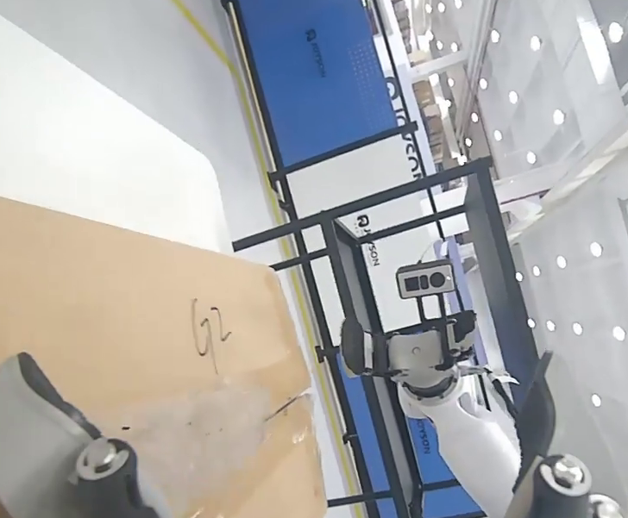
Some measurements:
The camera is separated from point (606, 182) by 201.2in.
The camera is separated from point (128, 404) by 6.3in.
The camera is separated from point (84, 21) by 66.8in.
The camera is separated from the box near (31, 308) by 5.4in.
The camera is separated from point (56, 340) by 5.5in.
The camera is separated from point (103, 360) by 6.2in.
